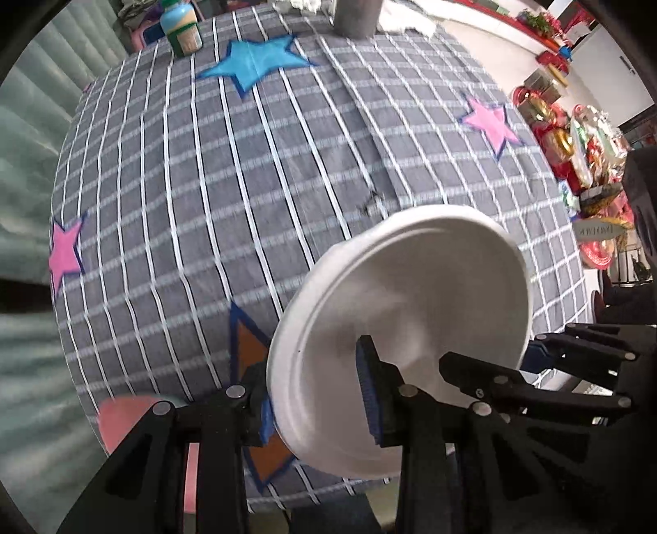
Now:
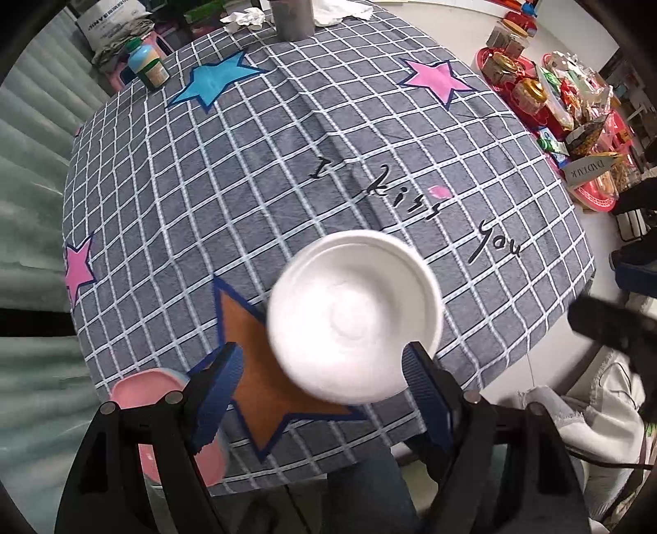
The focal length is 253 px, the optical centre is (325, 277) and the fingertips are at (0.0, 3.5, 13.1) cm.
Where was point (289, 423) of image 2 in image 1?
[294, 459]
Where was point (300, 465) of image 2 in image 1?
[300, 496]
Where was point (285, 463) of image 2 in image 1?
[285, 493]
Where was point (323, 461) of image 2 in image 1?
[323, 494]
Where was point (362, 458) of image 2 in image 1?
[359, 493]
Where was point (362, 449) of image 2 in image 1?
[363, 486]
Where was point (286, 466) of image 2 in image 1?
[285, 496]
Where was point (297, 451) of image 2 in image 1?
[299, 484]
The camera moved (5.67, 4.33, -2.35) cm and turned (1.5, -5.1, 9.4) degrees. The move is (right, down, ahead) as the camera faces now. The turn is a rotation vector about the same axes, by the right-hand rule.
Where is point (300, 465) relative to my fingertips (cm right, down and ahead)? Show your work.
Same point in image 1: (300, 496)
Lens distortion: too large to triangulate
Depth ≈ 21.4 cm
Right of the camera ≈ -2.6 cm
Down from the camera ≈ 20.1 cm
From the fingertips = (right, down, depth) − fingertips = (-2.6, 20.1, 21.4) − (0.0, 3.5, 13.1) = (-2.6, 16.6, 8.3) cm
Between the fingers? no
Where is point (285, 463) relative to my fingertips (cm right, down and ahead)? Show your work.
Same point in image 1: (285, 493)
Lens distortion: too large to triangulate
Depth ≈ 21.4 cm
Right of the camera ≈ -4.3 cm
Down from the camera ≈ 19.9 cm
From the fingertips = (right, down, depth) − fingertips = (-4.3, 19.9, 21.4) − (0.0, 3.5, 13.1) = (-4.3, 16.4, 8.3) cm
Between the fingers? no
